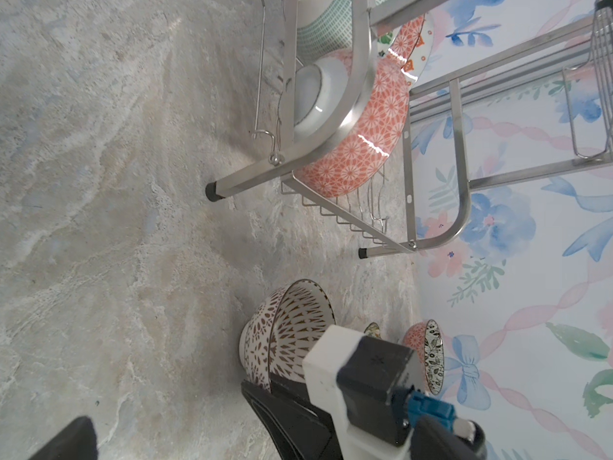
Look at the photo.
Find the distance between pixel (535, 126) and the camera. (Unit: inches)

Its depth is about 30.7 inches.

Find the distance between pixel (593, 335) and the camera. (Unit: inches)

Its depth is about 26.4 inches.

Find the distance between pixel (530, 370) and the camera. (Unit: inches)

Its depth is about 27.9 inches.

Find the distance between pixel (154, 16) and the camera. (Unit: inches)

Its depth is about 10.2 inches.

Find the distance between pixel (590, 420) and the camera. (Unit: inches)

Its depth is about 25.7 inches.

